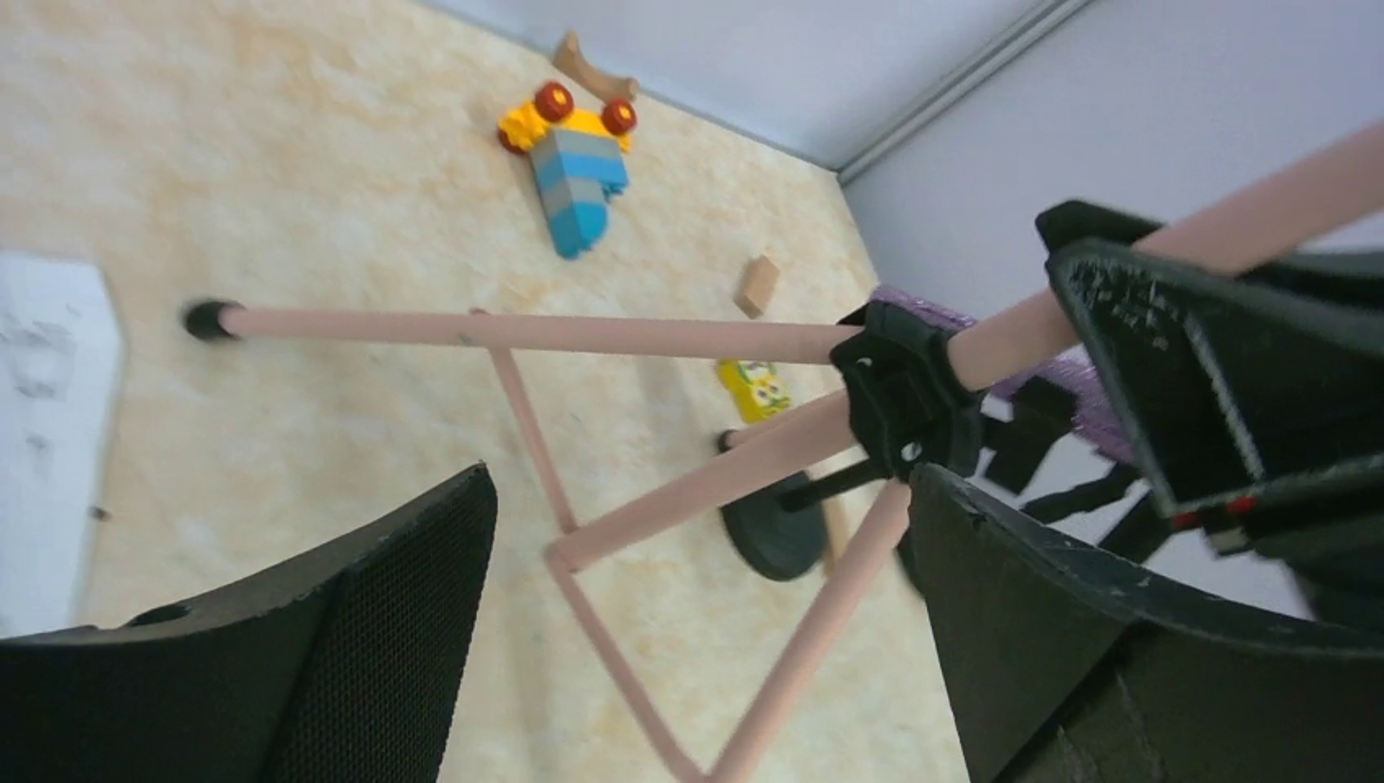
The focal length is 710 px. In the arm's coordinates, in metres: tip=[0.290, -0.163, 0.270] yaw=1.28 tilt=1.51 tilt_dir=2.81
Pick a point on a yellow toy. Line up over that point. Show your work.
Yellow toy: pixel (751, 382)
Where the gripper would land: (313, 692)
Error right in the picture ≈ 0.253 m
Error up in the picture ≈ 0.279 m
Picture right, in the arm's axes = (cos(yaw), sin(yaw)) = (cos(1.28), sin(1.28)) = (0.287, 0.958)
Picture up, in the arm's axes = (-sin(yaw), cos(yaw)) = (-0.958, 0.287)
Move = error right * picture right + error up * picture up = 0.253 * (0.287, 0.958) + 0.279 * (-0.958, 0.287) = (-0.195, 0.322) m
New position = tip + move = (0.290, -0.163) + (-0.195, 0.322) = (0.095, 0.159) m
Length of the move = sqrt((-0.195)^2 + 0.322^2) = 0.376 m
Lined up to begin with (within 0.02 m)? 0.376 >= 0.02, so no
